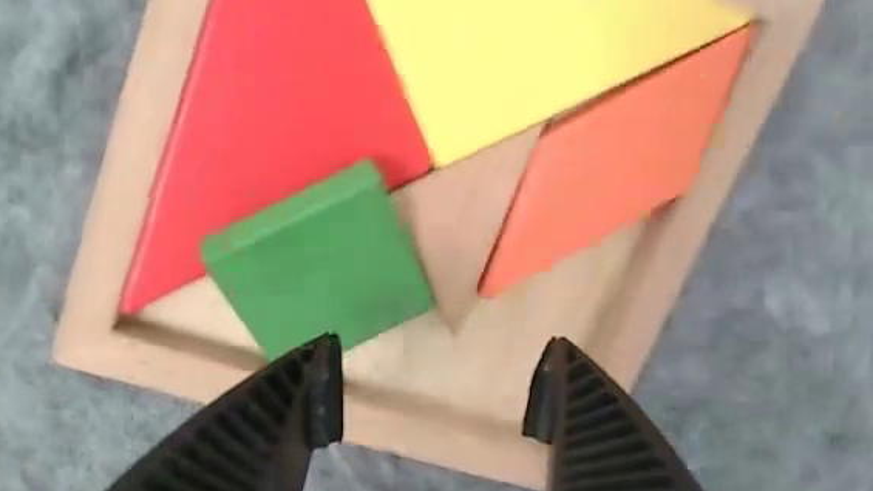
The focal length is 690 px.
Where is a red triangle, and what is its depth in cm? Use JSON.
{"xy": [280, 77], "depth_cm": 12.8}
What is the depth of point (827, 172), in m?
0.162
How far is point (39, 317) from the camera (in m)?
0.143
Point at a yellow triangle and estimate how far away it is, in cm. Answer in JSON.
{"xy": [502, 0], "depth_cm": 13.1}
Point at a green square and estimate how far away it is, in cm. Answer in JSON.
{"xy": [317, 261], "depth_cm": 13.3}
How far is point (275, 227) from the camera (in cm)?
12.9
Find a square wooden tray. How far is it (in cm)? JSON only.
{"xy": [139, 195], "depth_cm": 13.4}
